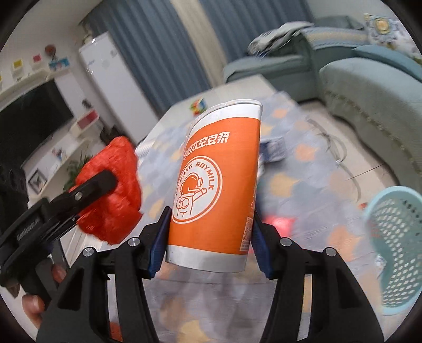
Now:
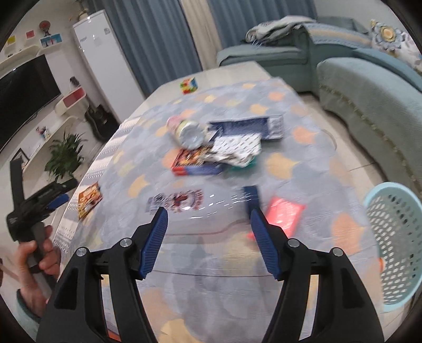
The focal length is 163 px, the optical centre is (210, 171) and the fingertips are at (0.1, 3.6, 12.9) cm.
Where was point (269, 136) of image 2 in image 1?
[270, 159]
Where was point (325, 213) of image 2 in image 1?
[322, 226]
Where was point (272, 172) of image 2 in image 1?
[274, 192]
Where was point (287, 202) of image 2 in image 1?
[287, 218]
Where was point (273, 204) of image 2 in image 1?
[275, 221]
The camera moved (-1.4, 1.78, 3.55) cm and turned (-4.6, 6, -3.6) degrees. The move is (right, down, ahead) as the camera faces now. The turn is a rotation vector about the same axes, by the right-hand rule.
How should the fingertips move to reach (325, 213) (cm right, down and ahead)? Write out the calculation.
Same point in image 1: (322, 226)
Lens distortion: significant, but it mostly cancels in the depth
With the camera's turn undone = (322, 226) rotated by (4.6, -6, 3.6) degrees = (293, 215)
Parallax in x = 293 − 325 = -32 px
Pixels from centre = 293 − 210 = 83 px
Depth = (focal length × move right − pixels from centre × move ahead) ÷ parallax = (163 × (-1.4) − 83 × 3.55) ÷ (-32) = (-228.2 − 294.65) ÷ (-32) = -522.85 ÷ (-32) = 16.3 cm
Right of the camera ≈ 14.4 cm
Down from the camera ≈ 5.2 cm
From the fingertips = (right, down, depth) − fingertips = (14.4, 5.2, 16.3) − (0.1, 3.6, 12.9) = (14.3, 1.6, 3.4) cm
Between the fingers? no
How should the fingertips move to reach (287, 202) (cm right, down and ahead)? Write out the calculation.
Same point in image 1: (287, 218)
Lens distortion: significant, but it mostly cancels in the depth
With the camera's turn undone = (287, 218) rotated by (4.6, -6, 3.6) degrees = (263, 206)
Parallax in x = 263 − 287 = -24 px
Pixels from centre = 263 − 210 = 53 px
Depth = (focal length × move right − pixels from centre × move ahead) ÷ parallax = (163 × (-1.4) − 53 × 3.55) ÷ (-24) = (-228.2 − 188.15) ÷ (-24) = -416.35 ÷ (-24) = 17.3 cm
Right of the camera ≈ 8.9 cm
Down from the camera ≈ 3.6 cm
From the fingertips = (right, down, depth) − fingertips = (8.9, 3.6, 17.3) − (0.1, 3.6, 12.9) = (8.8, 0.0, 4.4) cm
Between the fingers? no
